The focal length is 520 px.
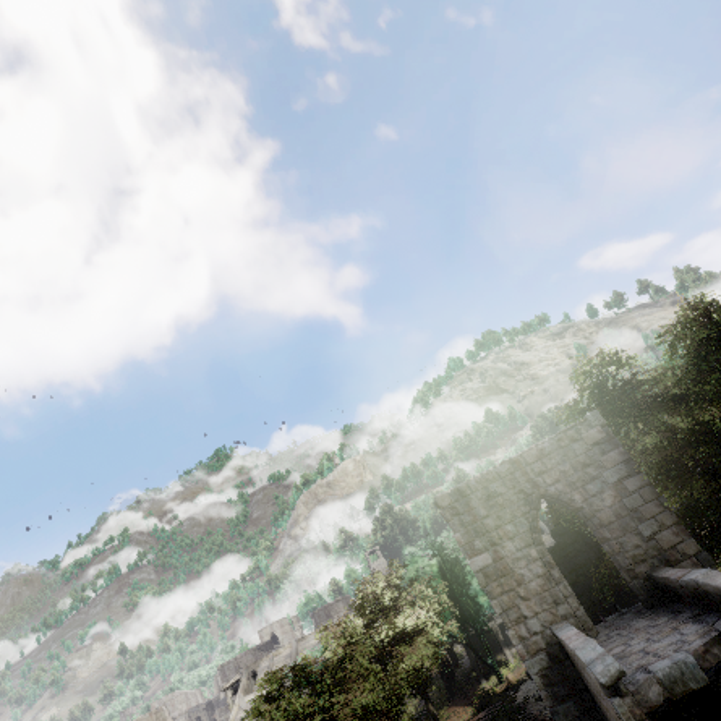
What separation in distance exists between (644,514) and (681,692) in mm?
6646

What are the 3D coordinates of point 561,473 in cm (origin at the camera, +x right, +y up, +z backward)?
(631, -358, -1738)

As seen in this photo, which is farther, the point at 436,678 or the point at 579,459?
the point at 436,678

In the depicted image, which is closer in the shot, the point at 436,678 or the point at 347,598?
the point at 436,678

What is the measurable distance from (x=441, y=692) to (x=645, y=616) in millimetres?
28421

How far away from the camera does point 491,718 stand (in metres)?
26.6

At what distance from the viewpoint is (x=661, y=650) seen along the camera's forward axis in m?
12.0

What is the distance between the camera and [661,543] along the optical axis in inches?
639

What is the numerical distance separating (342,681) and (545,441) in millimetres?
10567

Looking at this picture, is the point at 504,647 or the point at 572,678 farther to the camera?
the point at 504,647

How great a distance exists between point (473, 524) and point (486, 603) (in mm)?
21063

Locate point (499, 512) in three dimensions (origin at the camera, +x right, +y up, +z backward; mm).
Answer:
(4361, -4834, -17313)

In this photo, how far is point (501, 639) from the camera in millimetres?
38185

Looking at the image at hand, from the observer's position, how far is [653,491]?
54.8 ft

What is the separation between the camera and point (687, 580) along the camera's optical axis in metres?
13.1

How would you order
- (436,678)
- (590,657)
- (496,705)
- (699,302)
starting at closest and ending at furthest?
1. (590,657)
2. (699,302)
3. (496,705)
4. (436,678)

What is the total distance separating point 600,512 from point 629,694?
6886 mm

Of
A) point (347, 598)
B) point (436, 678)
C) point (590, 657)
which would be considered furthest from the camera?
point (347, 598)

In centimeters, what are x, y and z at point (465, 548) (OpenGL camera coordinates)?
(325, -593, -1716)

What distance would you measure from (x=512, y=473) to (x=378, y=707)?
7.84m

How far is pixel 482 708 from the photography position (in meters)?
30.4

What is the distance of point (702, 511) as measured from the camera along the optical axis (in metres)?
16.9

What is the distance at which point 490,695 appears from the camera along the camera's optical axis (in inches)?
1289
